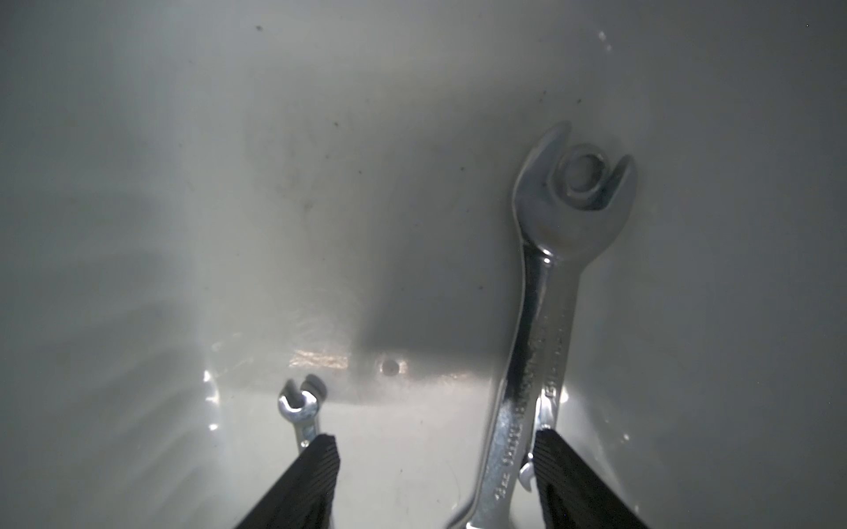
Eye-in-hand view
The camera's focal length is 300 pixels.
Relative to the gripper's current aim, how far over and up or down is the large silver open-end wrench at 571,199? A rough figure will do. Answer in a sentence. The lateral and vertical move bringing the gripper in line with the large silver open-end wrench at 571,199 is 0.05 metres to the right and 0.06 metres up.
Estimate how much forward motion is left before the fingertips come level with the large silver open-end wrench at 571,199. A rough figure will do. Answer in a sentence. In the gripper's forward direction, the gap from the tips to the large silver open-end wrench at 571,199 measures 0.03 metres.
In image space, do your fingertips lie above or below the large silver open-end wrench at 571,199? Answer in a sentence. In the image, the fingertips are below the large silver open-end wrench at 571,199.
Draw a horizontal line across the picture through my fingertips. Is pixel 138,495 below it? Yes.
